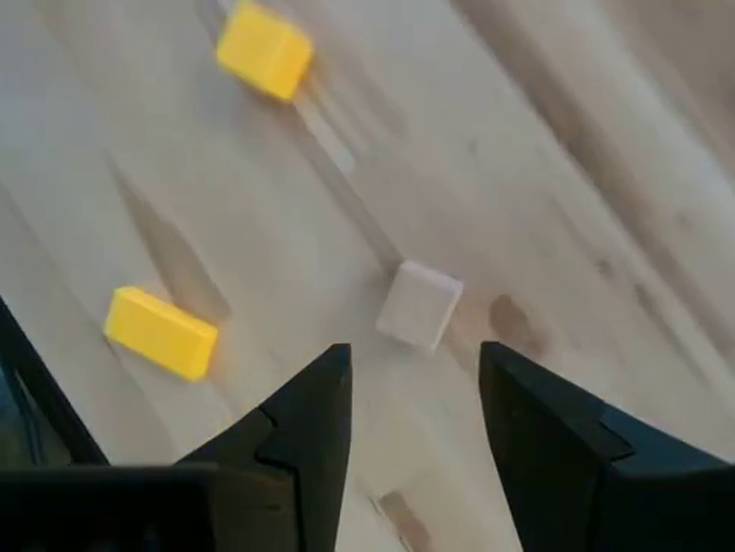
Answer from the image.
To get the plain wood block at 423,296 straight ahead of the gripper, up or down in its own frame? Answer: Down
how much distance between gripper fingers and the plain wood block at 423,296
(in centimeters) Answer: 13.2 cm
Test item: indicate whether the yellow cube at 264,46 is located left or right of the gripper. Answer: Left
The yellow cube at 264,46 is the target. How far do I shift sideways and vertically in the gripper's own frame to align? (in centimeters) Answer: Left by 6.0 cm and up by 7.5 cm
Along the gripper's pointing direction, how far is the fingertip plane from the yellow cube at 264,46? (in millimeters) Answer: 149 mm
